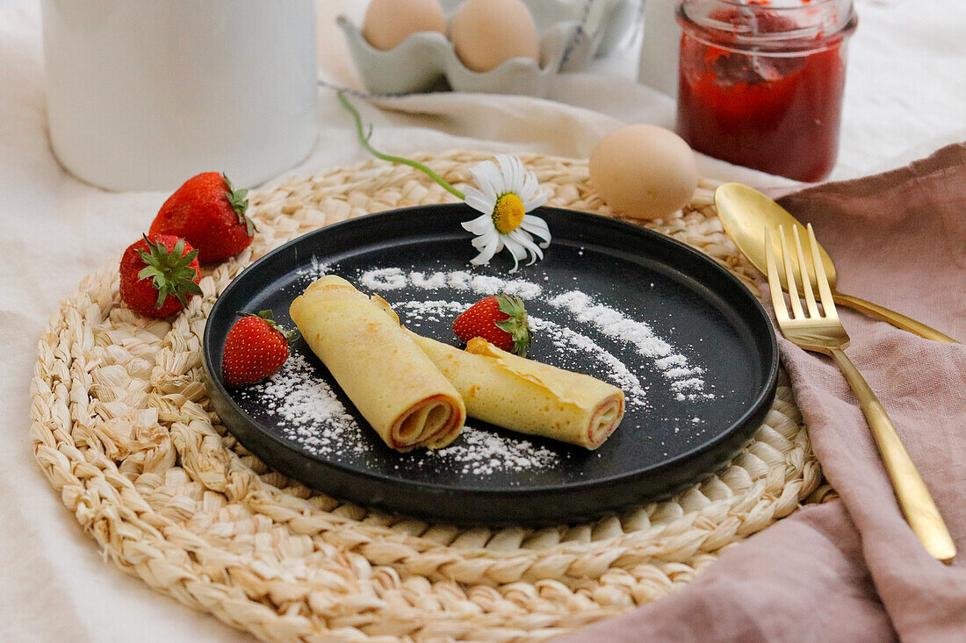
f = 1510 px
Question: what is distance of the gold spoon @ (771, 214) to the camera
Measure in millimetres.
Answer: 676 millimetres

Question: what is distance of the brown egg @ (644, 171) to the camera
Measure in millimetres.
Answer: 677 millimetres

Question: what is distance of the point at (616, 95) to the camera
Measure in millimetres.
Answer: 858 millimetres

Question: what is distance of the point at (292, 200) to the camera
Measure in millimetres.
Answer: 703 millimetres

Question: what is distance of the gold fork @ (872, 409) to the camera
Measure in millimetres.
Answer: 557 millimetres

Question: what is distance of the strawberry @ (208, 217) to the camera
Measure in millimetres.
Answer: 636 millimetres

